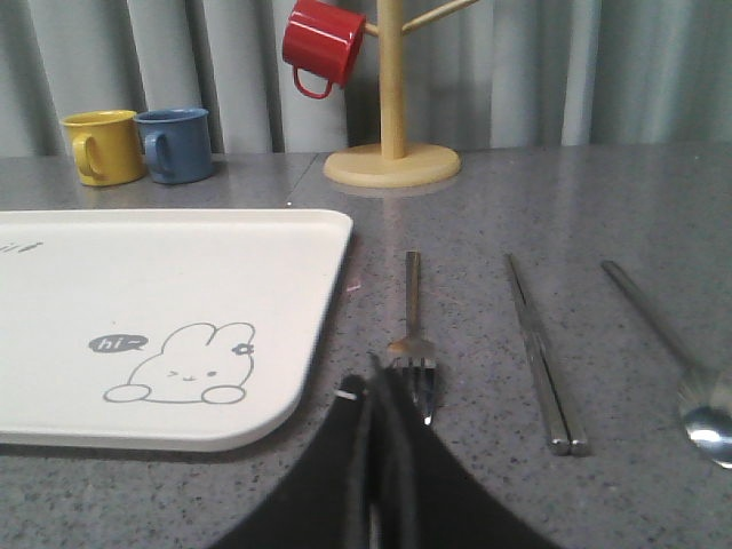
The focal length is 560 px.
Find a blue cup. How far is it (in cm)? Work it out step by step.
Pixel: (174, 134)
Opposite edges: (144, 149), (210, 142)
Size in pixels = sqrt((210 - 144)^2 + (149 - 142)^2) = 66 px
Actual size ≈ 6.8 cm
Distance = focal length * actual size / size in pixels = 560 * 6.8 / 66 = 57.7 cm
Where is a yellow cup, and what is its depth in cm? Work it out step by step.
Pixel: (105, 142)
Opposite edges: (73, 153), (138, 141)
Size in pixels = sqrt((138 - 73)^2 + (153 - 141)^2) = 66 px
Actual size ≈ 6.7 cm
Distance = focal length * actual size / size in pixels = 560 * 6.7 / 66 = 56.8 cm
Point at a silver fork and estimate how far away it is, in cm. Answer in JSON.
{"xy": [413, 353], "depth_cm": 26.1}
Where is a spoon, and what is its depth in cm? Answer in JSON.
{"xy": [705, 388], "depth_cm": 25.4}
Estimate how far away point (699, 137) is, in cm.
67.3
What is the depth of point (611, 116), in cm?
67.5
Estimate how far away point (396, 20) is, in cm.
55.6
